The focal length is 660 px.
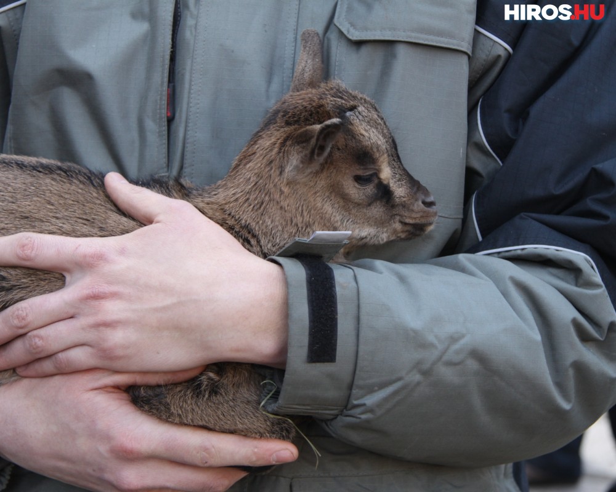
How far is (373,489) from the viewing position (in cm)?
235

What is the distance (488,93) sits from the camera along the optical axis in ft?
8.75

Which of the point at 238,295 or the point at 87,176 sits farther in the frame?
the point at 87,176

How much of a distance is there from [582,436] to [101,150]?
5.75 meters

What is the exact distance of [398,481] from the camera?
2350 mm

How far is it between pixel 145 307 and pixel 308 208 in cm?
118

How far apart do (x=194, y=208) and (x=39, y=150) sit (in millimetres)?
885

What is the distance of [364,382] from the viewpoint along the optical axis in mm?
2018

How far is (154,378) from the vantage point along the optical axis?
7.39ft

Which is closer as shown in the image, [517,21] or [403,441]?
[403,441]

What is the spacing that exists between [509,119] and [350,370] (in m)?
1.21

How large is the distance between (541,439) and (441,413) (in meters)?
0.43

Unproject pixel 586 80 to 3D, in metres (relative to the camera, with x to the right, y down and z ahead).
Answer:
(1.00, -0.60, 2.40)

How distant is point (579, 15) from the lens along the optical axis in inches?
95.6

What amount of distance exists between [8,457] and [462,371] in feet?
5.07

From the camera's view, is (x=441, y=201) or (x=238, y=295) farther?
(x=441, y=201)

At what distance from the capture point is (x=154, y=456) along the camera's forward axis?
2100 mm

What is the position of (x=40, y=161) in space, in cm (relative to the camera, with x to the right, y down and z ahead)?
(-109, -34, 270)

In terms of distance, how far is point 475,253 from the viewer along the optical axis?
250 centimetres

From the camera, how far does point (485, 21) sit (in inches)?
103

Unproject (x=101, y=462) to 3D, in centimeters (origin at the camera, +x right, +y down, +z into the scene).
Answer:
(-65, 68, 208)
